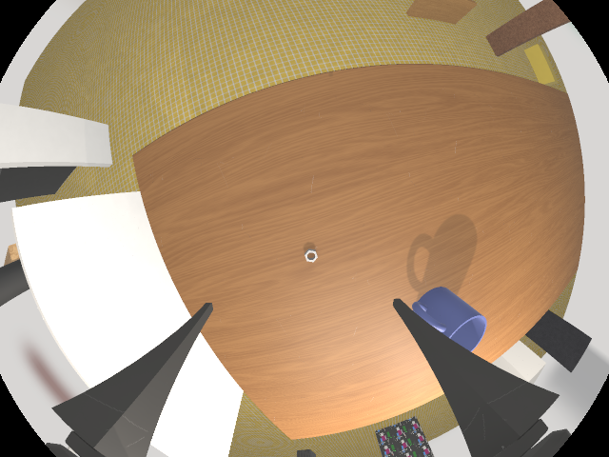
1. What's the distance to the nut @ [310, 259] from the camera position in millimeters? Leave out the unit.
234
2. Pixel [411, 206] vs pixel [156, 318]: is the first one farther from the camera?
No.
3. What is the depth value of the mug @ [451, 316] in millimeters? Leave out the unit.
190
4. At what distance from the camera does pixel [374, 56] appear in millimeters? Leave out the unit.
909
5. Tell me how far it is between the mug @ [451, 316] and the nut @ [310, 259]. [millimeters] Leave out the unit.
186
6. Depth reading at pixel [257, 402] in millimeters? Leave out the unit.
293
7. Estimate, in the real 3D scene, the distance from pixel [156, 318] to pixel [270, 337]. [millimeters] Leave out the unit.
299
